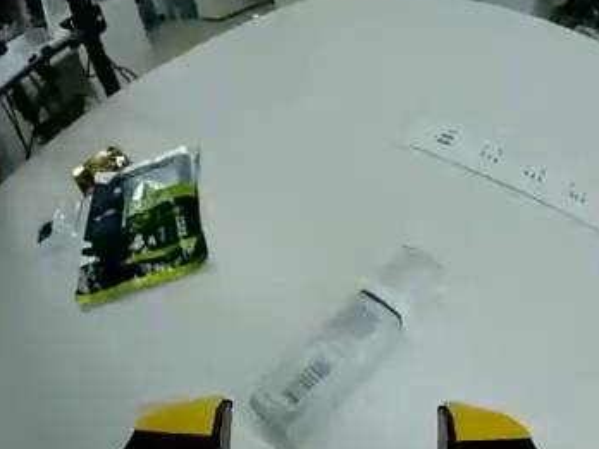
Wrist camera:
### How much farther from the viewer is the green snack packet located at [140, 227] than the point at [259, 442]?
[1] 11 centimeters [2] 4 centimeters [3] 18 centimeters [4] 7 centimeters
[1]

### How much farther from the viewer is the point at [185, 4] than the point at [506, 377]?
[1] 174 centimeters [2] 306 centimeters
[2]

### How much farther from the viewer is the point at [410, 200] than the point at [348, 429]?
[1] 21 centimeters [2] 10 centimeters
[2]

